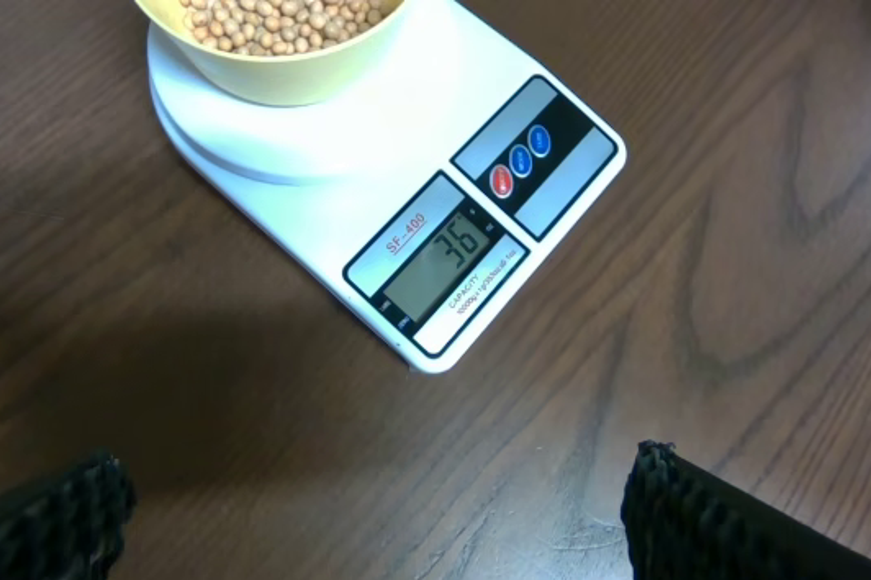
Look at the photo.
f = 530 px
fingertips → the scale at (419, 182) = 16.7 centimetres
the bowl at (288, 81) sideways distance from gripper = 3.6 centimetres to the left
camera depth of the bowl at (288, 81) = 21.0 centimetres
